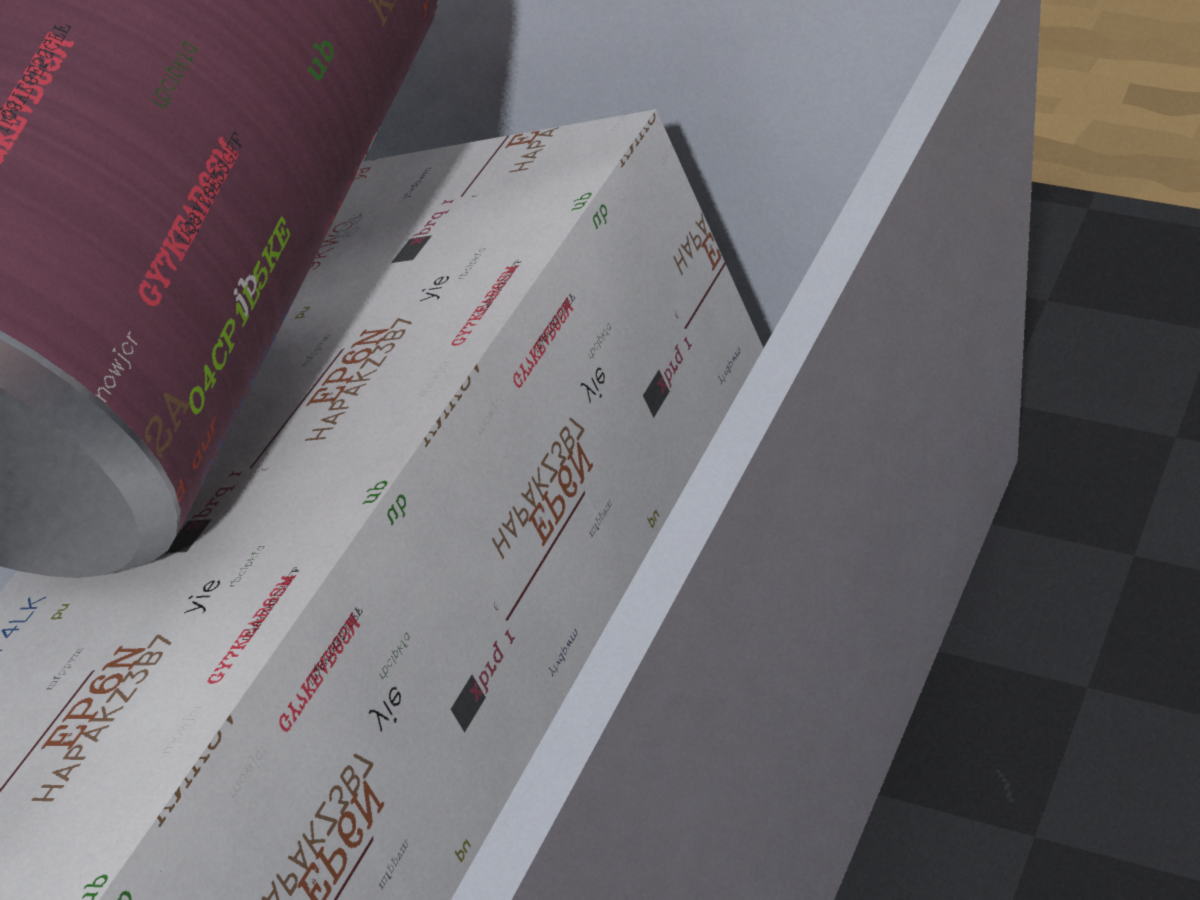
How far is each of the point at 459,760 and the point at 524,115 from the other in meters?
0.15

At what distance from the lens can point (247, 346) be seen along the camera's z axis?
0.32m

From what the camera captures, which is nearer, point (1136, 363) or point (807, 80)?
point (807, 80)

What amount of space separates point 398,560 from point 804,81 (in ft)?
0.43

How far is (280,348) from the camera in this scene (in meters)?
0.37

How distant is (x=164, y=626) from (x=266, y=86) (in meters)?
0.08

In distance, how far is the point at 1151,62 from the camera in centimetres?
165.9

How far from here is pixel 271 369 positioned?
36.7 cm

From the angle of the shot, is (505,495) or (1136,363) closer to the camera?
(505,495)

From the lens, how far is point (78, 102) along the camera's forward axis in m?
0.30

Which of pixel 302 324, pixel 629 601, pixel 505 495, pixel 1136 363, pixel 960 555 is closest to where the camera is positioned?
pixel 629 601

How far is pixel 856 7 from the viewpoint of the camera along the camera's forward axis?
384mm

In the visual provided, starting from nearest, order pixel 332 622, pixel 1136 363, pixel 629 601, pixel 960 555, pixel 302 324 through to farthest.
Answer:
pixel 629 601 → pixel 332 622 → pixel 302 324 → pixel 960 555 → pixel 1136 363

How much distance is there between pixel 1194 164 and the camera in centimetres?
155.8

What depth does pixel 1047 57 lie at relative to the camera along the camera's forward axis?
1.68m

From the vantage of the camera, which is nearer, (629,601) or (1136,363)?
(629,601)

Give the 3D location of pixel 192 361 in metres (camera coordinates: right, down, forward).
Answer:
(-0.055, -0.012, 0.303)

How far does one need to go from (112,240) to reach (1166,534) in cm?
22.2

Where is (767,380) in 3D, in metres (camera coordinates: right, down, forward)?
(0.021, -0.009, 0.283)

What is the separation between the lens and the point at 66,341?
0.29 metres

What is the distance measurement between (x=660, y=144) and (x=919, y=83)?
0.07m

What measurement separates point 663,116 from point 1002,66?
7.9 centimetres

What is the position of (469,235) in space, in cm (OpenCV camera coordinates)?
(-2.2, -3.6, 37.8)
